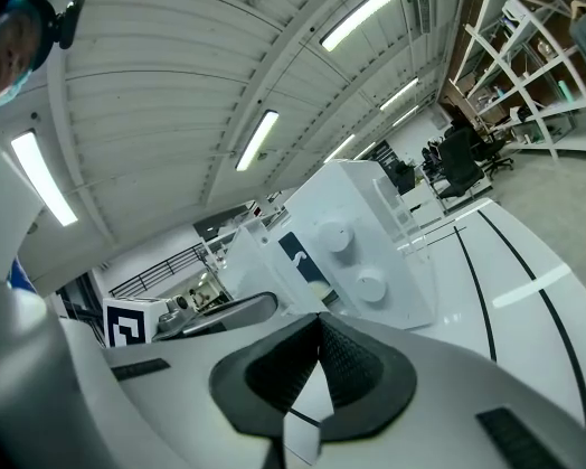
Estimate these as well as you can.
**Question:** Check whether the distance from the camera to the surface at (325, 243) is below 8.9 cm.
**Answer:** Nope

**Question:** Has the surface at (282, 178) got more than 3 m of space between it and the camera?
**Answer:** Yep

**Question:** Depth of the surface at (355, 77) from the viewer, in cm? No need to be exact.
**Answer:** 233 cm

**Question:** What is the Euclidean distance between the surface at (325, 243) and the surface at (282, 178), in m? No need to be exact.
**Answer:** 4.51 m

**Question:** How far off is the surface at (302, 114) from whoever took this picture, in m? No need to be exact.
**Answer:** 2.81 m

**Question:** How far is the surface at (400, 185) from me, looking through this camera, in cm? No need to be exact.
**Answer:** 262 cm

